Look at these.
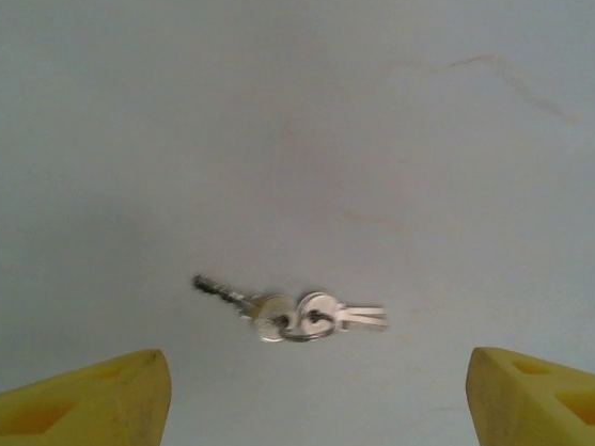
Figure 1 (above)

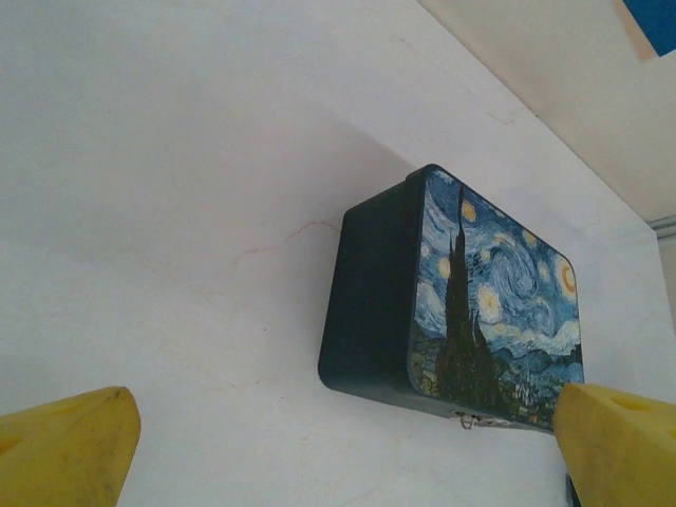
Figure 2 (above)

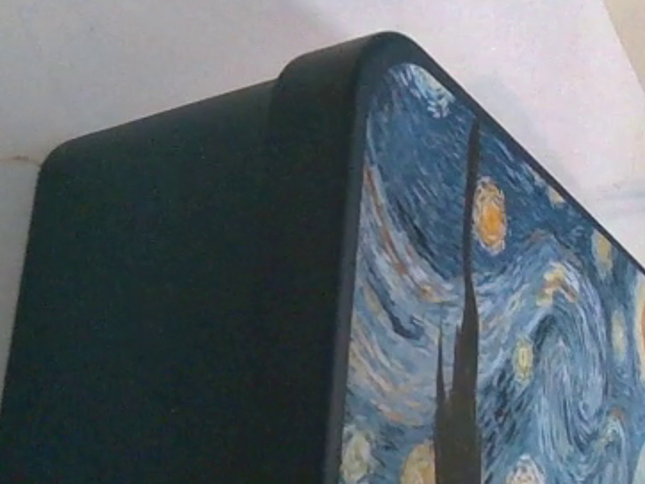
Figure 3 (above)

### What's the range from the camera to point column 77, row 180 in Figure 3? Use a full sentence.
Relative to the camera, point column 77, row 180 in Figure 3 sits at a depth of 0.127m.

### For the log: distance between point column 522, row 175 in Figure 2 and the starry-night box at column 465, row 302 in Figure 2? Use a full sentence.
The distance from point column 522, row 175 in Figure 2 to the starry-night box at column 465, row 302 in Figure 2 is 0.308m.

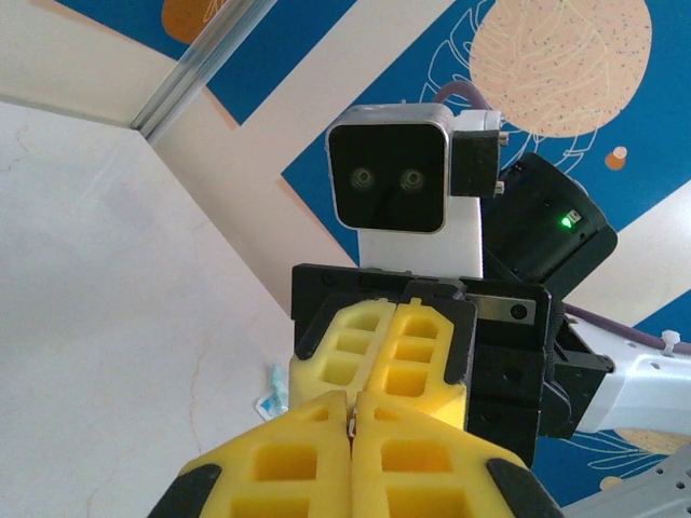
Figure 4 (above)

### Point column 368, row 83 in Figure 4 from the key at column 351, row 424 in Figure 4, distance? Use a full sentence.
From point column 368, row 83 in Figure 4 to the key at column 351, row 424 in Figure 4 it is 0.680m.

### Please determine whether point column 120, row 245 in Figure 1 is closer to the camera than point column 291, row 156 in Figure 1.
Yep.

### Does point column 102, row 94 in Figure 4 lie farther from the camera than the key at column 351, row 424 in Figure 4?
Yep.

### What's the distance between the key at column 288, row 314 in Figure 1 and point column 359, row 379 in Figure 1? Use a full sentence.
Point column 359, row 379 in Figure 1 lies at a distance from the key at column 288, row 314 in Figure 1 of about 0.041m.

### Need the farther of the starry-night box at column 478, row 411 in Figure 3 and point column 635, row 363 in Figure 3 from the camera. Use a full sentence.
Of the starry-night box at column 478, row 411 in Figure 3 and point column 635, row 363 in Figure 3, the camera is farther from point column 635, row 363 in Figure 3.

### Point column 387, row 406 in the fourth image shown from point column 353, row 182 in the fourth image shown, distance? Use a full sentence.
distance from point column 387, row 406 in the fourth image shown to point column 353, row 182 in the fourth image shown is roughly 0.094m

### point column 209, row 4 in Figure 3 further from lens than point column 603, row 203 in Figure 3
Nope.

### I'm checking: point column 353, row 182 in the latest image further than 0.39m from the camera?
Nope.

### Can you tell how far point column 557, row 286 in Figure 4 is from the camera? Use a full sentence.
The image puts point column 557, row 286 in Figure 4 at a depth of 0.233m.

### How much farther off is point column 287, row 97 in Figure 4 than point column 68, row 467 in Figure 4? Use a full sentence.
Relative to the camera, point column 287, row 97 in Figure 4 is deeper than point column 68, row 467 in Figure 4 by 0.412m.

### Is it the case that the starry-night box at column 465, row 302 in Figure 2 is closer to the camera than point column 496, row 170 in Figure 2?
Yep.

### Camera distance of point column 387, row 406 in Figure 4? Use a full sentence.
The estimated depth of point column 387, row 406 in Figure 4 from the camera is 0.083m.

